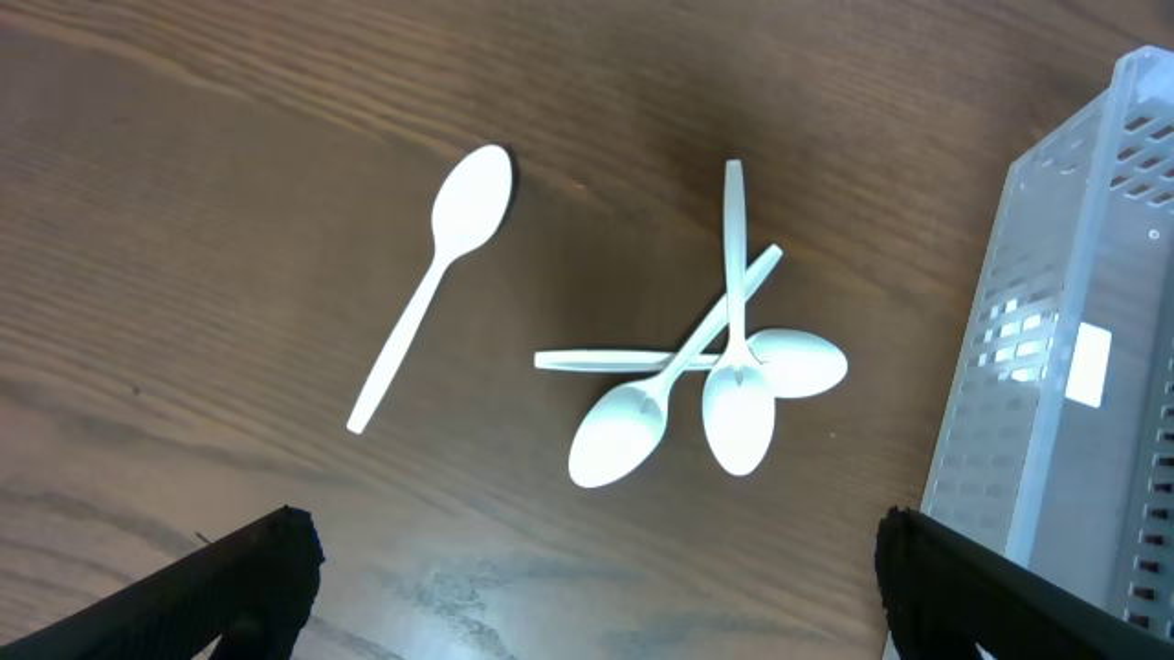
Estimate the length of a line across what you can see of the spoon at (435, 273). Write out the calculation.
Physical span ≈ 17.1 cm
Edge pixels: (356, 434), (499, 147)
Span in pixels = √((499 − 356)² + (434 − 147)²) = 321 px
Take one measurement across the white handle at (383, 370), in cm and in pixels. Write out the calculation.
Physical span ≈ 10.1 cm
Edge pixels: (354, 431), (439, 260)
Span in pixels = √((439 − 354)² + (431 − 260)²) = 191 px
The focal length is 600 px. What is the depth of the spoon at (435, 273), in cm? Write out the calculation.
Depth = focal length × physical span / span in pixels = 600 × 17.1 / 321 = 32.0 cm
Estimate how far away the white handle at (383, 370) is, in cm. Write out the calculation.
Depth = focal length × physical span / span in pixels = 600 × 10.1 / 191 = 31.7 cm
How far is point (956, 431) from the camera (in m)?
0.304
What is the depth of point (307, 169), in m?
0.335
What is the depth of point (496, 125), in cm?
34.4
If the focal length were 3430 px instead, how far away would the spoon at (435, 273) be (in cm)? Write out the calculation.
Depth = focal length × physical span / span in pixels = 3430 × 17.1 / 321 = 182.7 cm
